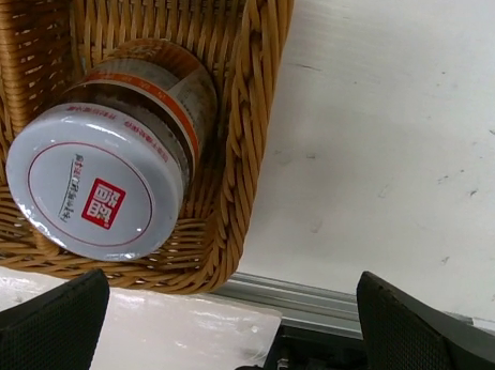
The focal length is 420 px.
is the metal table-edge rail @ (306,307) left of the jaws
no
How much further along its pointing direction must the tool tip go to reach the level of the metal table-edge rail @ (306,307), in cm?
about 8.3 cm
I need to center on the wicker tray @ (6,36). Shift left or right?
left
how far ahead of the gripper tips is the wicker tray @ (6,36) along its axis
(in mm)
about 76 mm
